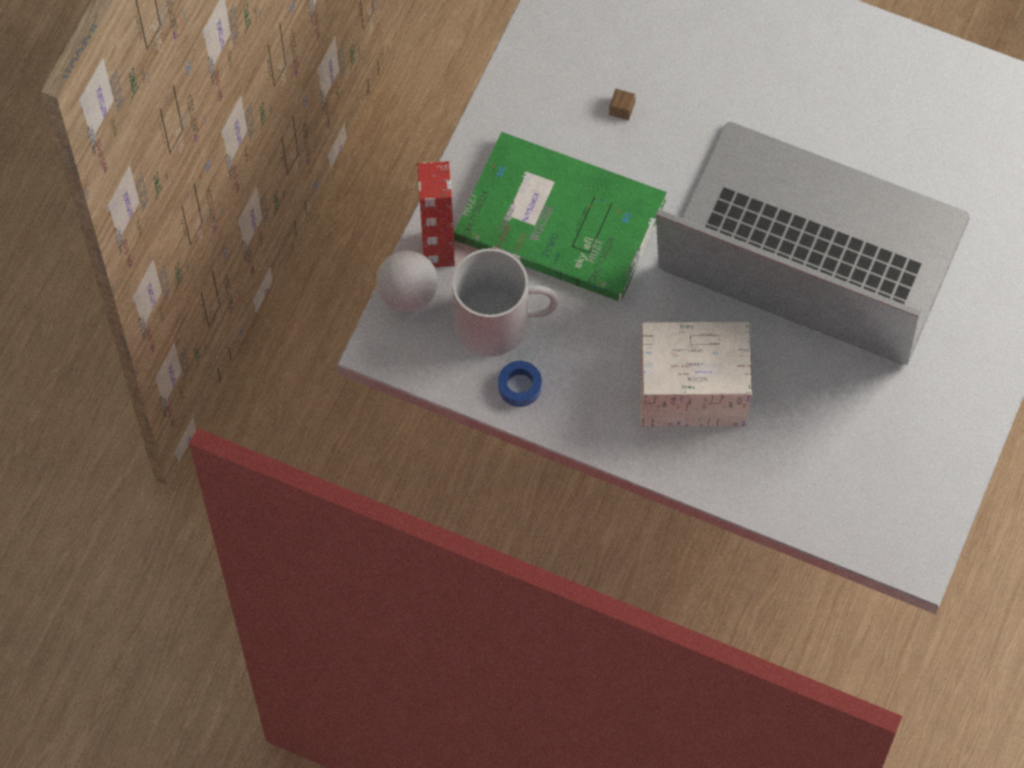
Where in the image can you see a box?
(694, 374)

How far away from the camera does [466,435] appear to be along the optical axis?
443.9 cm

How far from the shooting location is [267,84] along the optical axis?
13.506ft

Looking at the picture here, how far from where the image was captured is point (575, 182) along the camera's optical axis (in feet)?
12.509

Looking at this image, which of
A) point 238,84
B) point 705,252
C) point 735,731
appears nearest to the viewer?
point 735,731

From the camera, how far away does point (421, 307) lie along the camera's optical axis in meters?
3.737

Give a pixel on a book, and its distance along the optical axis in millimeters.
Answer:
(561, 216), 3794 millimeters

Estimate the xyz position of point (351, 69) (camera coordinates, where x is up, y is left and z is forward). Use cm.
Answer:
(46.1, 23.5, 450.7)

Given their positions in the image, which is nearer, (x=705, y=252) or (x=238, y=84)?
(x=705, y=252)

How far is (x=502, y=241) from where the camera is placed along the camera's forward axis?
12.404ft

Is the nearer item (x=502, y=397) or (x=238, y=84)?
(x=502, y=397)

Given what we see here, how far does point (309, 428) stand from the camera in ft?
14.580

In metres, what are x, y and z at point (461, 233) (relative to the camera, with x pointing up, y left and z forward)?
(0.185, 0.062, 3.785)

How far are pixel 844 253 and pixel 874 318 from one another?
0.195m

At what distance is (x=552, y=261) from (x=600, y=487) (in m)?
0.708

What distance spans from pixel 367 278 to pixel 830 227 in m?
0.959

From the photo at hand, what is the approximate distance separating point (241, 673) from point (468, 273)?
0.861 m

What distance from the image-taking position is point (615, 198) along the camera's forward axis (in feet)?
12.480

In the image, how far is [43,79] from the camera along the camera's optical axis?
4674 mm
